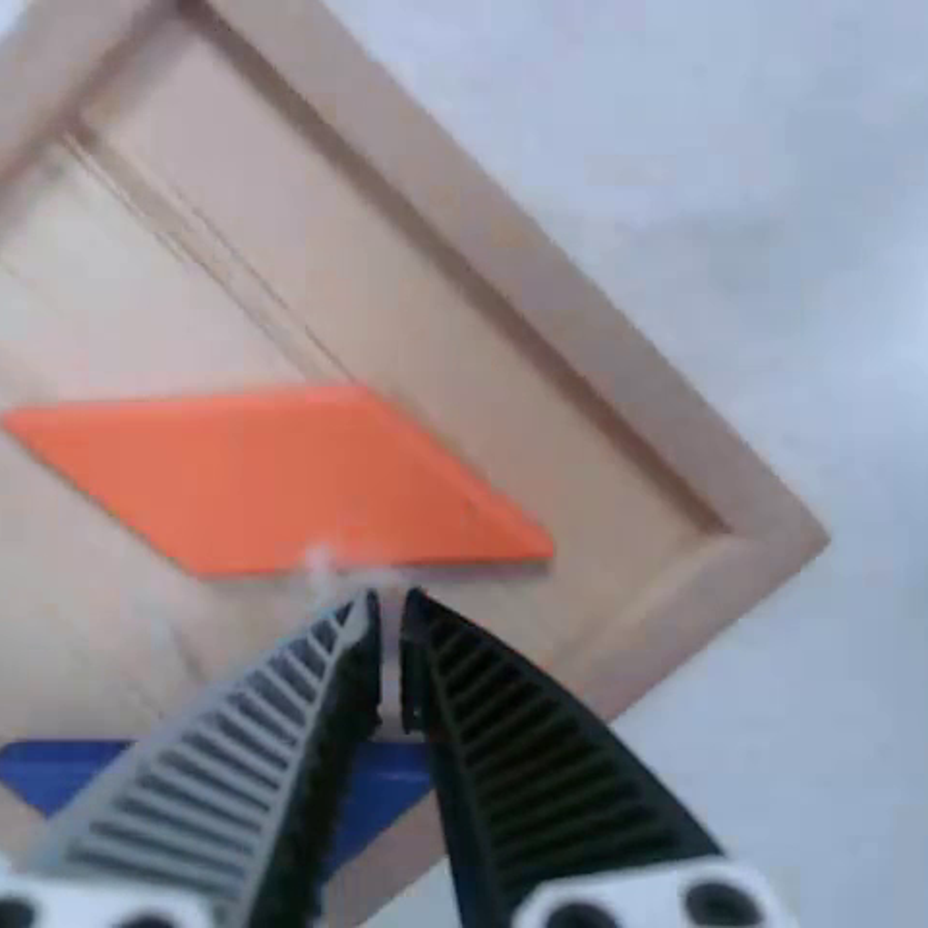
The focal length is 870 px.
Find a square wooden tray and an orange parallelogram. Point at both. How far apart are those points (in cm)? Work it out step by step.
Square wooden tray: pixel (584, 370), depth ≈ 12.3 cm
Orange parallelogram: pixel (277, 478), depth ≈ 12.6 cm
Offset in the image plane ≈ 4.6 cm
Depth offset = 12.6 - 12.3 = 0.3 cm
Distance = sqrt(offset in the image plane^2 + depth offset^2) = sqrt(4.6^2 + 0.3^2) = 4.6 cm
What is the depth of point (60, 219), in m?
0.121
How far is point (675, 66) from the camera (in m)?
0.114
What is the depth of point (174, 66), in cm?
11.6
